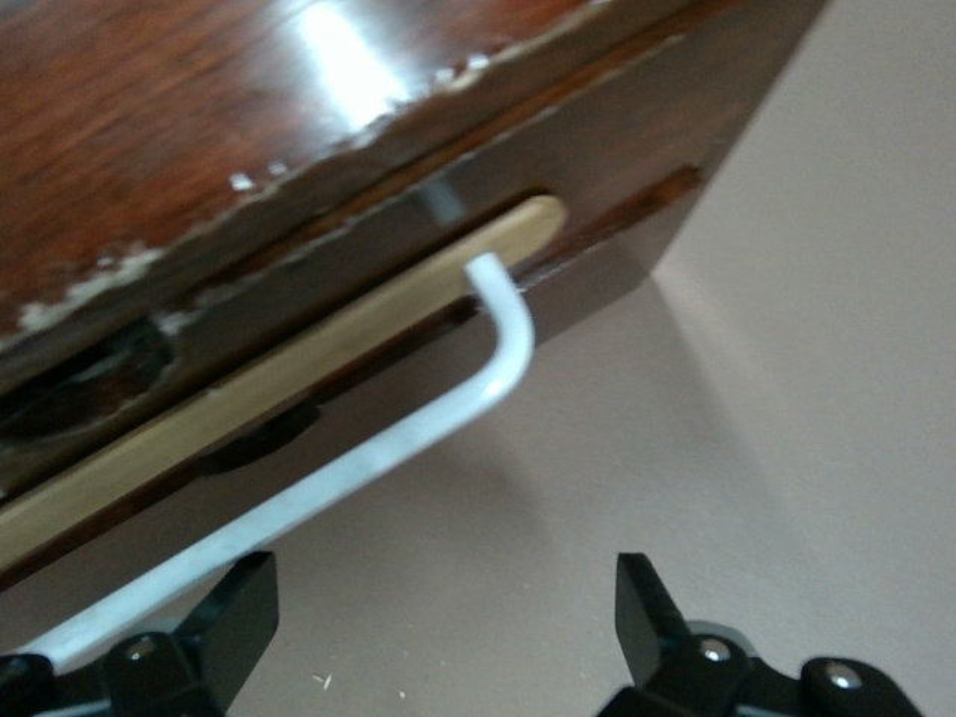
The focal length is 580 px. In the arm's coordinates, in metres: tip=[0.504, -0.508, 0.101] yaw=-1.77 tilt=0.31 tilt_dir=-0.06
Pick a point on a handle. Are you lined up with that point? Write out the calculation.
Handle: at (450, 411)
Going straight down, the gripper lands at: (473, 546)
Offset right in the image ≈ 0.007 m, after correcting for the viewing angle (in raw pixels, the point is left of the landing spot)
Offset up in the image ≈ 0.043 m
Image right, in the arm's axes = (cos(yaw), sin(yaw)) = (cos(-1.77), sin(-1.77)) = (-0.198, -0.980)
Image up, in the arm's axes = (-sin(yaw), cos(yaw)) = (0.980, -0.198)
Move = offset right · image right + offset up · image up = 0.007 · (-0.198, -0.980) + 0.043 · (0.980, -0.198) = (0.041, -0.015) m
New position = tip + move = (0.504, -0.508) + (0.041, -0.015) = (0.545, -0.523) m
Distance to move = √(0.041² + (-0.015)²) = 0.044 m
Lined up (within 0.02 m)? 0.044 ≥ 0.02, so no
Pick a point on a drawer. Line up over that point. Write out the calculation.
Drawer: at (286, 381)
Going straight down, the gripper lands at: (473, 546)
Offset right in the image ≈ -0.035 m
Offset up in the image ≈ 0.053 m
Image right, in the arm's axes = (cos(yaw), sin(yaw)) = (cos(-1.77), sin(-1.77)) = (-0.198, -0.980)
Image up, in the arm's axes = (-sin(yaw), cos(yaw)) = (0.980, -0.198)
Move = offset right · image right + offset up · image up = -0.035 · (-0.198, -0.980) + 0.053 · (0.980, -0.198) = (0.059, 0.024) m
New position = tip + move = (0.504, -0.508) + (0.059, 0.024) = (0.563, -0.484) m
Distance to move = √(0.059² + 0.024²) = 0.064 m
Already lined up (within 0.02 m)? 0.064 ≥ 0.02, so no
